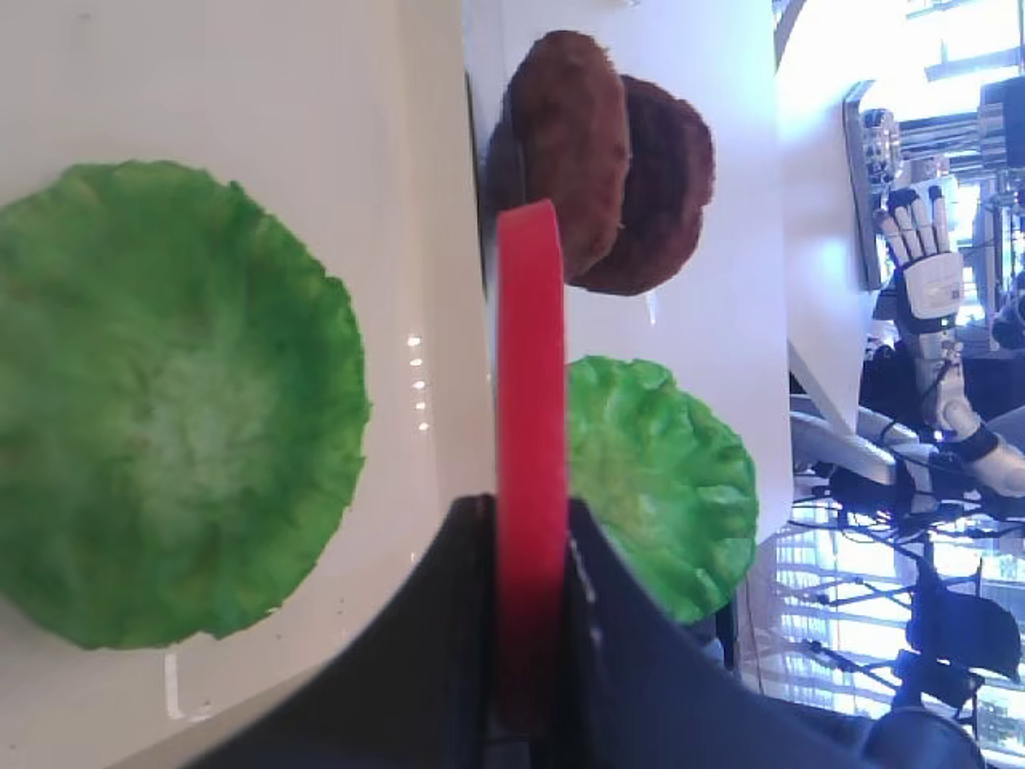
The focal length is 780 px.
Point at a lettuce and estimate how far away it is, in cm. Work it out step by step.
Position in the image: (186, 407)
Edge pixels: (184, 167), (184, 636)
Apparent size = 636 - 167 = 469 px
Physical size ≈ 11.8 cm
Distance from the camera = focal length * physical size / apparent size = 780 * 11.8 / 469 = 19.6 cm
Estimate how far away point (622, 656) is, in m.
0.08
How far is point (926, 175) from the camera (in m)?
1.20
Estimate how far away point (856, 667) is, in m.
3.31
